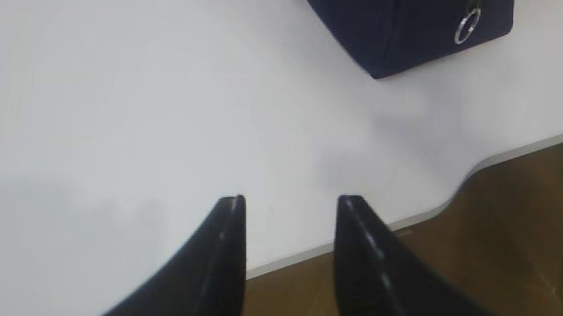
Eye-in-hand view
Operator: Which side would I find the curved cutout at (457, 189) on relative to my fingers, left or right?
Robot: right
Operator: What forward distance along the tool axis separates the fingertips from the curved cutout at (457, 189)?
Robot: approximately 216mm
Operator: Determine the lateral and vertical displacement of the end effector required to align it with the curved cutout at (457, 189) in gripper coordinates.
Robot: right by 129mm / down by 118mm
